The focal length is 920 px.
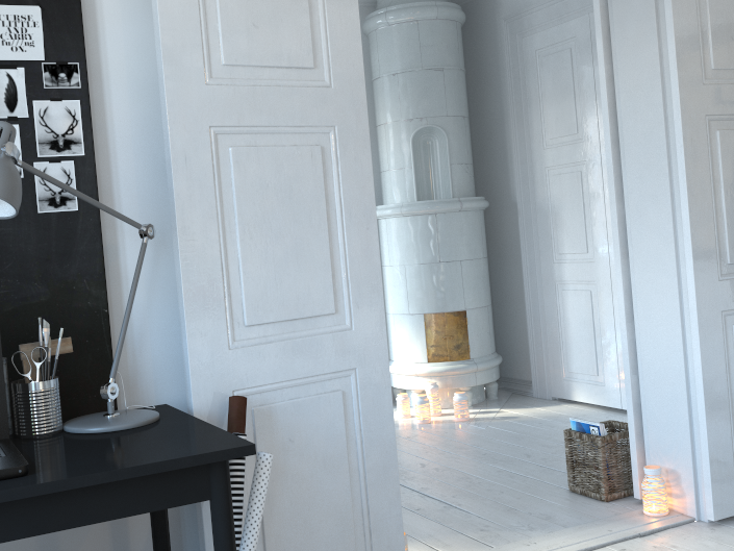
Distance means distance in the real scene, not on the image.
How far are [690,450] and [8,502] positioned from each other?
8.58 feet

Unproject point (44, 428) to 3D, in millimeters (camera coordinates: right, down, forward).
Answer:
(-747, 354, 2106)

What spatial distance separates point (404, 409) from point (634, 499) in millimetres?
2136

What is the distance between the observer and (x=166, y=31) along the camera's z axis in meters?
2.38

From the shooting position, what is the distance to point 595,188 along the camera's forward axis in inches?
217

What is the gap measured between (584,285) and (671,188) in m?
2.25

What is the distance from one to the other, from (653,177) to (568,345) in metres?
2.45

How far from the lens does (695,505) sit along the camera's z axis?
3523mm

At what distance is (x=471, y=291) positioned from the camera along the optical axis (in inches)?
234

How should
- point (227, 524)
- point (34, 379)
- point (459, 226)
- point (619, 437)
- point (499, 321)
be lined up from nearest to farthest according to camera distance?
point (227, 524) < point (34, 379) < point (619, 437) < point (459, 226) < point (499, 321)

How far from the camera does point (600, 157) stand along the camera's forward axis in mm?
5441

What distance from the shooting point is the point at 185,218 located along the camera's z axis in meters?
2.41

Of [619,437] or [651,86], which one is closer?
[651,86]

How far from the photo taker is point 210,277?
2.45 m

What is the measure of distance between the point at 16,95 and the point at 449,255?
3.85 meters

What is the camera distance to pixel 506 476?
431 centimetres

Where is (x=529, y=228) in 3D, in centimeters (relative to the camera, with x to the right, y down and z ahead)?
(105, -31, 606)

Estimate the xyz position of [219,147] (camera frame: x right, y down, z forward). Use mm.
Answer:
(-402, -349, 2485)

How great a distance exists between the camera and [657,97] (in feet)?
11.4

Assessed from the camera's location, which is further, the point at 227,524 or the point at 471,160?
the point at 471,160

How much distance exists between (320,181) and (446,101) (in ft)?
11.2

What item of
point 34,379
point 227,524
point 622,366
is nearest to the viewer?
point 227,524
